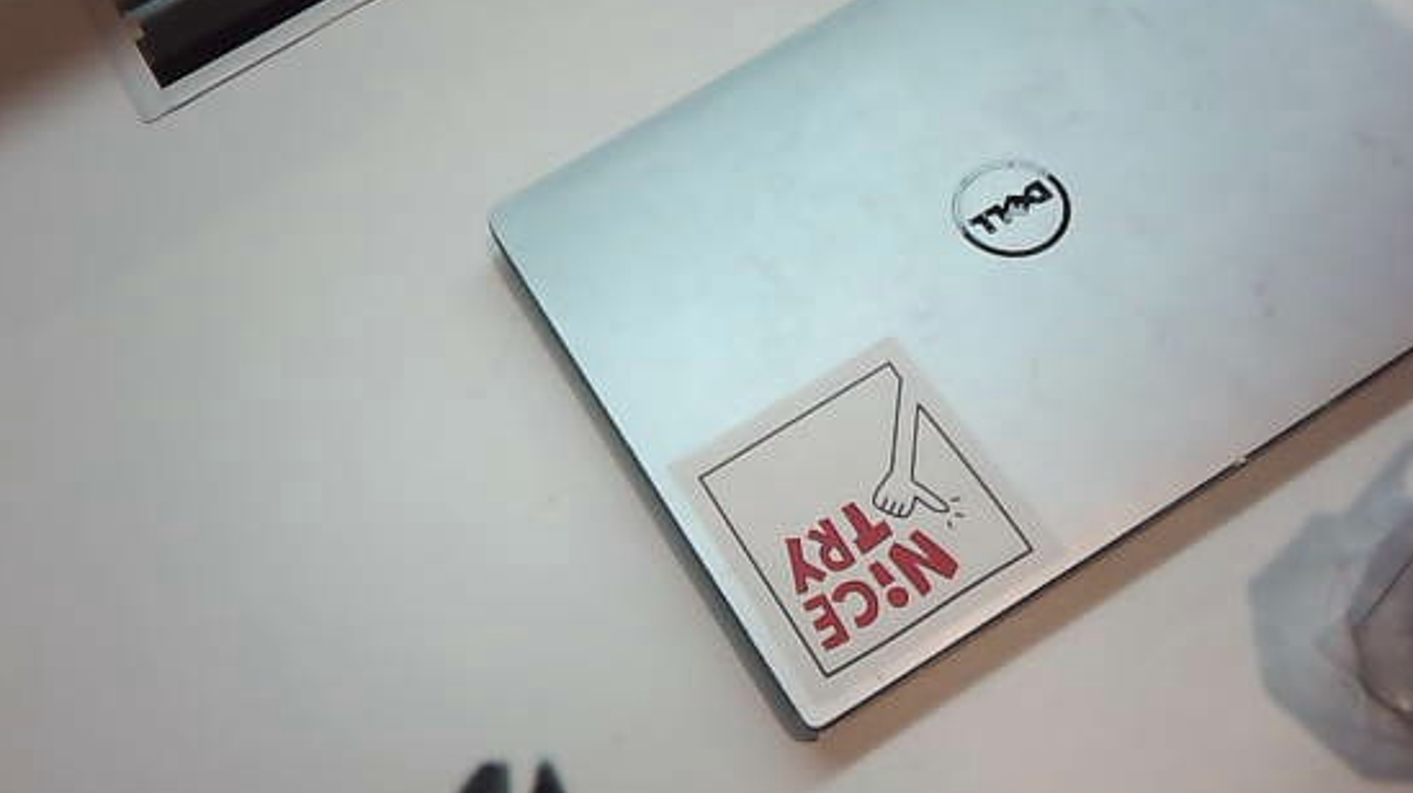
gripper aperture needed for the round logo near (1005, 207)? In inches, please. Probably around 1.6 inches.
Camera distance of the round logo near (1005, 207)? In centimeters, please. Looks like 42.1 centimeters.
